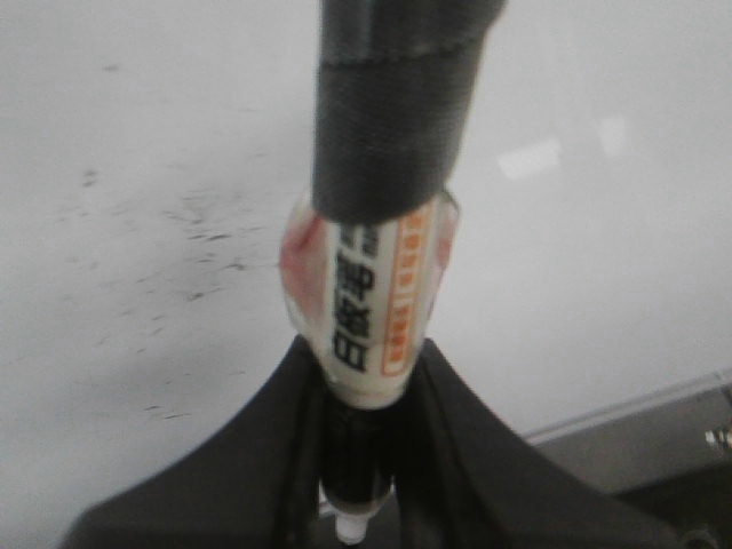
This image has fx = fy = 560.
What's the z-distance of pixel (391, 184) from the camera? I need it in m.
Around 0.077 m

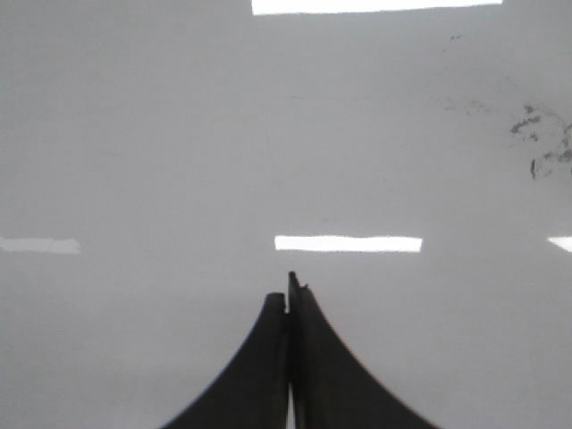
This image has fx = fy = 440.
What's the z-distance of pixel (343, 180) from the camera? I need it in m.
Around 0.345 m

